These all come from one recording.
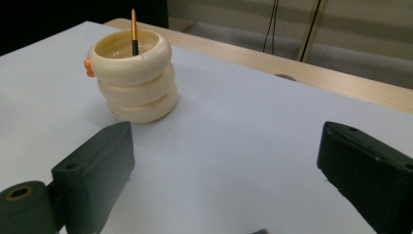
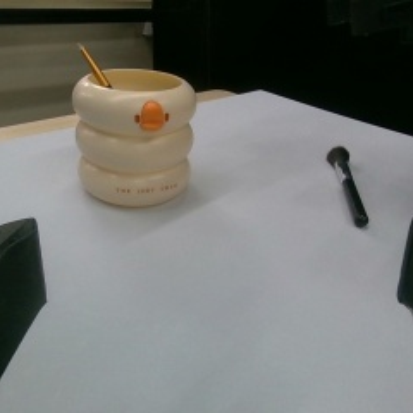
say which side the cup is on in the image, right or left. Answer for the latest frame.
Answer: Left
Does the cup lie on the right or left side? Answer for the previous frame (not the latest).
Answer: Left
